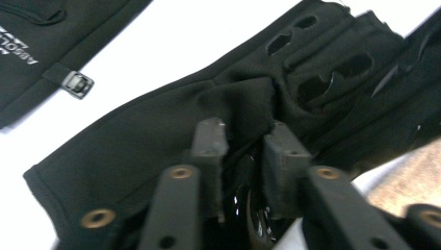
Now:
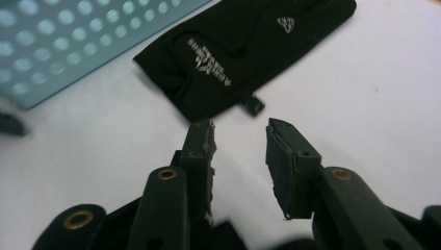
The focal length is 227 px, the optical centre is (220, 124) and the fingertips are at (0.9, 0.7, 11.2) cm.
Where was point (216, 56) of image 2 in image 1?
[13, 31]
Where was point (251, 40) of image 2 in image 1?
out of view
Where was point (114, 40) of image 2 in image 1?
out of view
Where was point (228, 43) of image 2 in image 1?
[32, 8]
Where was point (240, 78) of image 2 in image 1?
[54, 53]
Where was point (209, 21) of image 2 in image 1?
out of view
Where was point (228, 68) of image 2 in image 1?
[33, 43]
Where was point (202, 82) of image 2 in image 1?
[2, 68]
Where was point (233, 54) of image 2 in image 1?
[40, 22]
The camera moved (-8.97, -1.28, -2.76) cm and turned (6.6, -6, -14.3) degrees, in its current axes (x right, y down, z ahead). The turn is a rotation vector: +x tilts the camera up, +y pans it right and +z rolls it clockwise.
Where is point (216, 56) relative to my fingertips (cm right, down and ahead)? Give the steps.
In image 1: (13, 31)
Lens distortion: small
Without the rotation = (13, 31) rotated by (-6.6, 6, 14.3) degrees = (83, 27)
Disparity in x = 83 - 216 = -133 px
Pixels from centre = 83 - 220 = -137 px
Depth = (focal length × move right - pixels from centre × move ahead) / disparity = (227 × (-8.97) - (-137) × (-2.76)) / (-133) = (-2036.19 - 378.12) / (-133) = -2414.31 / (-133) = 18.2 cm
Right of the camera = (x - centre x) × depth / focal length = (216 - 220) × 18.2 / 227 = -0.3 cm
Down from the camera = (y - centre y) × depth / focal length = (56 - 124) × 18.2 / 227 = -5.5 cm
Offset = (right, down, depth) - fingertips = (-0.3, -5.5, 18.2) - (0.9, 0.7, 11.2) = (-1.2, -6.2, 7.0) cm
Between the fingers? no
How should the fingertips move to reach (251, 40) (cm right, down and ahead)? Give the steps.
In image 1: out of view, so can't triangulate
Estimated depth ≈ 19.2 cm
Right of the camera = (x - centre x) × depth / focal length = (251 - 220) × 19.2 / 227 = 2.6 cm
Down from the camera = (y - centre y) × depth / focal length = (40 - 124) × 19.2 / 227 = -7.1 cm
Offset = (right, down, depth) - fingertips = (2.6, -7.1, 19.2) - (0.9, 0.7, 11.2) = (1.7, -7.8, 8.0) cm
Between the fingers? no
